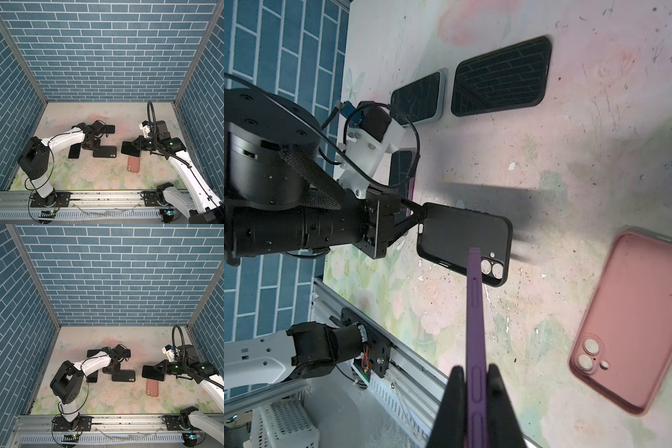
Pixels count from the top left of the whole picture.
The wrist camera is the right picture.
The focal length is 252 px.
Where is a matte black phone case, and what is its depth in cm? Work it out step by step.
Pixel: (466, 236)
Edges: (458, 273), (470, 209)
Size in the image = sqrt((470 - 458)^2 + (273 - 209)^2) = 65 px
Physical size ≈ 7.2 cm
Depth = focal length * physical size / size in the image = 252 * 7.2 / 65 = 27.9 cm
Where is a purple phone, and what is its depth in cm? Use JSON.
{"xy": [475, 310], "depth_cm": 10.3}
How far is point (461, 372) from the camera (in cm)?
8.7
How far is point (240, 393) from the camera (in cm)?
64.7
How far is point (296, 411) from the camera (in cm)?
70.3
